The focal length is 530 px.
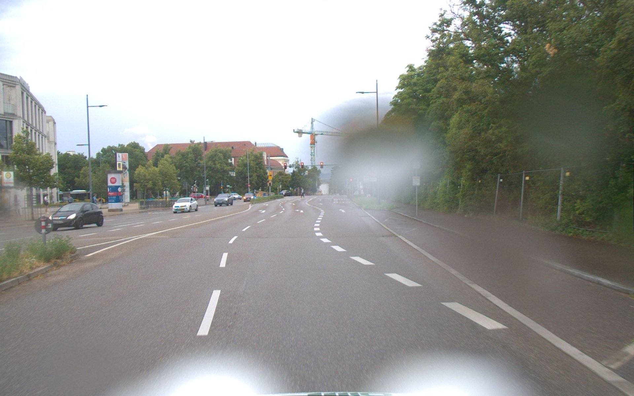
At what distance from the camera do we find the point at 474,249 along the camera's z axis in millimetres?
13803

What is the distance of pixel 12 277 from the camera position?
31.0ft

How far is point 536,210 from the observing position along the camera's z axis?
21.7 meters

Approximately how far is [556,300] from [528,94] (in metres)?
16.0

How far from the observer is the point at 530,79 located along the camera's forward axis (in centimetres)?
2093

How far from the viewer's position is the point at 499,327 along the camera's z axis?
6208mm

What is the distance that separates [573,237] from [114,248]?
13.1 m

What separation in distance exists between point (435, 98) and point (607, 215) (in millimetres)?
30980

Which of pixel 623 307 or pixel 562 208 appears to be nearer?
pixel 623 307

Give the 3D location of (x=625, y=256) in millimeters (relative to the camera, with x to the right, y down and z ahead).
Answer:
(6129, 1189, 10788)

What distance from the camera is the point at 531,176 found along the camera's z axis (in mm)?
22493

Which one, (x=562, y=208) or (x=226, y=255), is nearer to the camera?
(x=226, y=255)

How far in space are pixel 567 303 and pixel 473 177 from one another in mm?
22919

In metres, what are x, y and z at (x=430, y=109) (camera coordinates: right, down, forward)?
(8.92, -6.70, 43.85)

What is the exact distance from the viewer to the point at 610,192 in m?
13.9

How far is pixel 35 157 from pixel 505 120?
34.3 m

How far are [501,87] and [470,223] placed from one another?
5.80m

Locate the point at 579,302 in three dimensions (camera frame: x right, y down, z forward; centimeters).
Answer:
(353, 140, 731)

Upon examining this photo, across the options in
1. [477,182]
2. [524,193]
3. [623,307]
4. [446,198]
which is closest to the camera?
[623,307]

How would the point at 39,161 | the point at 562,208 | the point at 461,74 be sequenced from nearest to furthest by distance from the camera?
the point at 562,208
the point at 461,74
the point at 39,161

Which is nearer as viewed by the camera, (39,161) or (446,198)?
(446,198)

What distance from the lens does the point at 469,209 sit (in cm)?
2742

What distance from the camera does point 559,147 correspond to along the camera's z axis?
1556cm
